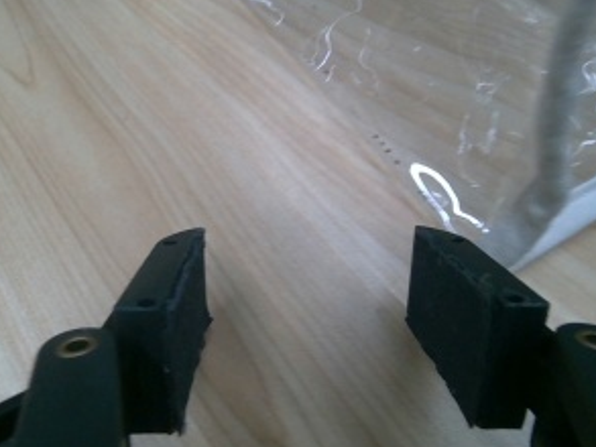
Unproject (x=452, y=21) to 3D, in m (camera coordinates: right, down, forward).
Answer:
(0.063, -0.084, 0.187)

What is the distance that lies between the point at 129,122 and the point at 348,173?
7.5cm

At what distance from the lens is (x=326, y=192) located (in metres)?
0.135

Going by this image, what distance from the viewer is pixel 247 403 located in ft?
0.328

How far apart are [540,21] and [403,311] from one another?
149 millimetres

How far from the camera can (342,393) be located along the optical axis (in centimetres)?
10.2

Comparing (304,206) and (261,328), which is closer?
(261,328)

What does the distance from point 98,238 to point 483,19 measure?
0.173 meters

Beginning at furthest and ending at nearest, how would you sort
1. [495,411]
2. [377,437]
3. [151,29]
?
[151,29] → [377,437] → [495,411]

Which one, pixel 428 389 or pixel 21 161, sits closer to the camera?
pixel 428 389

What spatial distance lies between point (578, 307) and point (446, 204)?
0.141ft

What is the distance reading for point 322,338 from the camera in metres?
0.109

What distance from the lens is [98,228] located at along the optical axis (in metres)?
0.123

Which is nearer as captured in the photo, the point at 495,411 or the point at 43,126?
the point at 495,411

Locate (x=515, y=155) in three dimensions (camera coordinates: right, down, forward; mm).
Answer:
(70, -22, 147)

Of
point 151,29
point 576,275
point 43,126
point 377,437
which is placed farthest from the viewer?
point 151,29

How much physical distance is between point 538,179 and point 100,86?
0.151 metres

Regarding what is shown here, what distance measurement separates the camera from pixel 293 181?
0.136 m

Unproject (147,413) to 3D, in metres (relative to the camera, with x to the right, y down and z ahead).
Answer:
(-0.022, 0.028, 0.064)

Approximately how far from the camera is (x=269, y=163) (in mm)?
140

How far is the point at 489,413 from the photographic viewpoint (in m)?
0.069

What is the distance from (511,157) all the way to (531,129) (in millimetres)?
16

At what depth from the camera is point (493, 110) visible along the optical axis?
6.22 inches
